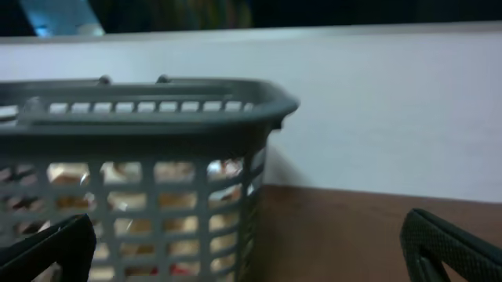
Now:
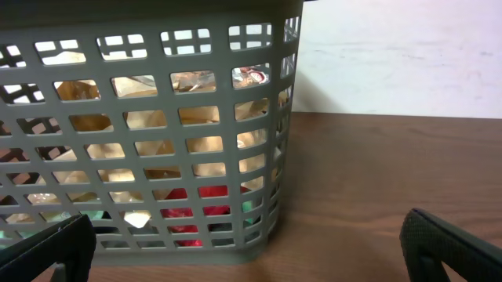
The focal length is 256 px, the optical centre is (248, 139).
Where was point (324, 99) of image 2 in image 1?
[296, 175]
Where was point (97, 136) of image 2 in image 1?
hidden
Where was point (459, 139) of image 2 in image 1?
hidden
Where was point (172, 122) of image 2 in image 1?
[156, 229]
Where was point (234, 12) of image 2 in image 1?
[213, 152]
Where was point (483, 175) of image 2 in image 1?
hidden
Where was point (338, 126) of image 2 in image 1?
[309, 201]
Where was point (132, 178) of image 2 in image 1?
[110, 275]
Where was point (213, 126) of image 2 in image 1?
[191, 233]
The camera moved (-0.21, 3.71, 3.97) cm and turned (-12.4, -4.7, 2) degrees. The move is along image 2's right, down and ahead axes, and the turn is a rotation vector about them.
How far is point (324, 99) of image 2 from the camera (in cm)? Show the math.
Match in image 1: (296, 175)
Lens distortion: small
Without the rotation = (296, 175) rotated by (12.4, 4.7, -2) degrees = (318, 117)
Disparity in y = 117 − 99 = 18 px
Pixels from centre = 117 − 139 = -22 px
Depth = (focal length × move down − pixels from centre × move ahead) / disparity = (256 × 3.71 − (-22) × 3.97) / 18 = (949.76 − (-87.34)) / 18 = 1037.1 / 18 = 57.6 cm
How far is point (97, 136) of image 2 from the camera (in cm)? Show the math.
Match in image 1: hidden, so can't triangulate
Depth by eye ≈ 16.5 cm
